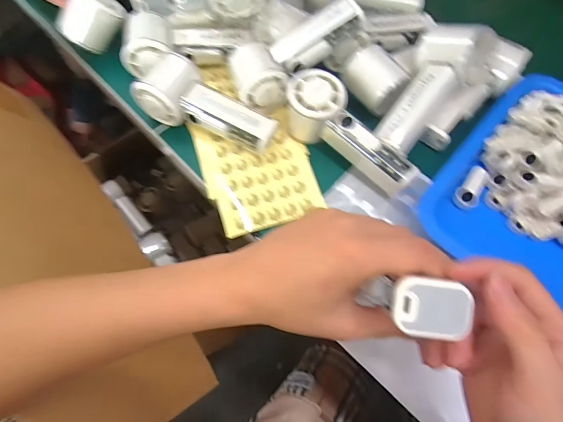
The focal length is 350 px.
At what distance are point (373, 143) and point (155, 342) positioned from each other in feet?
0.85

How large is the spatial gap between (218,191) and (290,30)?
19.6 cm

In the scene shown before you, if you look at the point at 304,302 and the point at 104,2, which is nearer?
the point at 304,302

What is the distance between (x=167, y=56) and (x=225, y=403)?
2.634 ft

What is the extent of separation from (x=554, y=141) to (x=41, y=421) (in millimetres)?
499

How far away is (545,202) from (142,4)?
49.1 centimetres

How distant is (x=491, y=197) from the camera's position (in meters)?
0.36

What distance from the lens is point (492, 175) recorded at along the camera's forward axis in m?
0.37

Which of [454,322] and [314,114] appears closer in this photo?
[454,322]

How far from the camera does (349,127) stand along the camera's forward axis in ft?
1.15

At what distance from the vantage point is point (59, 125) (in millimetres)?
1183

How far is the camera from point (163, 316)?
0.686 feet

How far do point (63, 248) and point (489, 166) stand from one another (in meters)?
0.45

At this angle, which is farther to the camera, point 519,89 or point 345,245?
point 519,89

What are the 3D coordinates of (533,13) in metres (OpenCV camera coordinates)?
(0.599, -0.470, 0.837)

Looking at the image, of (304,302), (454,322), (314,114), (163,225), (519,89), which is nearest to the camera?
(454,322)

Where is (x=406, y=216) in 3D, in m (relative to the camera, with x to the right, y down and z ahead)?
(0.126, 0.006, 0.355)

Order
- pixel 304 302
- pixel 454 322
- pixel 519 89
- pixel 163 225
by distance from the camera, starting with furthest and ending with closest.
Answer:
1. pixel 163 225
2. pixel 519 89
3. pixel 304 302
4. pixel 454 322

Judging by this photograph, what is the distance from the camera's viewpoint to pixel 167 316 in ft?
0.69

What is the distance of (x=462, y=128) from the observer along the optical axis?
0.38 meters

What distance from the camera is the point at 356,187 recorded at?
0.38 meters

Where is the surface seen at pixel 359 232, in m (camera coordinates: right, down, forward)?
(0.046, 0.012, 0.206)

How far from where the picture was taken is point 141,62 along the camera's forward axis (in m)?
0.39
